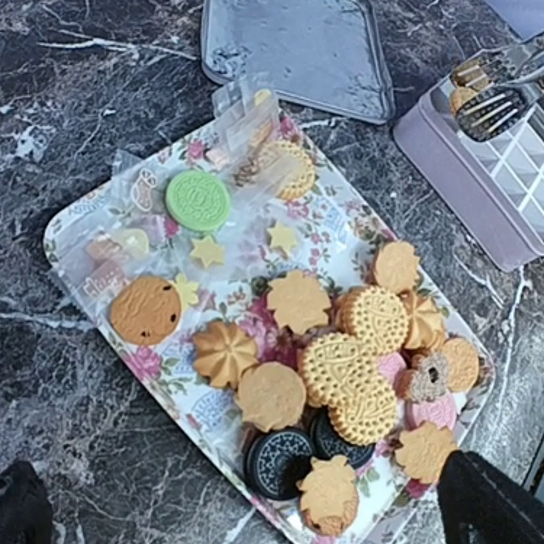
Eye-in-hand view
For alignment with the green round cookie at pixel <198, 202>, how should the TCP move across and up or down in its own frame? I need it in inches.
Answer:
left 1.1in / down 1.2in
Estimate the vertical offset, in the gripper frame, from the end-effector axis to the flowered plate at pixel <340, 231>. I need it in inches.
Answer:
down 2.6in
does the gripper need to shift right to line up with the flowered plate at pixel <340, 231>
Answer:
yep
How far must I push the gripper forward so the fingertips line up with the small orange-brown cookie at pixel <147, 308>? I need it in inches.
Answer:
7.0in
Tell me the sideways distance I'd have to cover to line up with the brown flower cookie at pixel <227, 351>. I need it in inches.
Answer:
left 0.3in
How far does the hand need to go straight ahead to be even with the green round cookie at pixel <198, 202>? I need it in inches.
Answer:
9.6in
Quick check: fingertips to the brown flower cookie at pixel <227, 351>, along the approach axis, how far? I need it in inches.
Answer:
6.7in
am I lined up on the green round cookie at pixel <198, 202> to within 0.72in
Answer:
nope
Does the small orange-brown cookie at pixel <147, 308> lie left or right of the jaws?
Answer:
left
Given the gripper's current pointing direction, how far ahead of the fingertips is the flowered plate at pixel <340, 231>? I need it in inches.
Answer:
10.8in
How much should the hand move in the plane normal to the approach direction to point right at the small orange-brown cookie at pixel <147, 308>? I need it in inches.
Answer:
left 2.2in / down 2.8in
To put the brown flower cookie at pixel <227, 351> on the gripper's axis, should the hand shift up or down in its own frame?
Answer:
down
